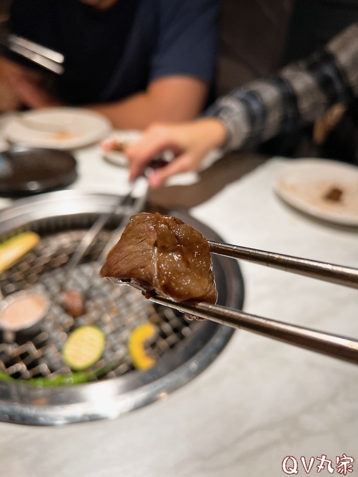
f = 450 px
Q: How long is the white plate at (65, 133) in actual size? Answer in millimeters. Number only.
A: 183
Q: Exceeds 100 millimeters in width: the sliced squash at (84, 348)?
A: no
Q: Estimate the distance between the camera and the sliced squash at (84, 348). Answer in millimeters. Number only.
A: 453
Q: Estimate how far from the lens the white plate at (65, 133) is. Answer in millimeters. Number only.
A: 766
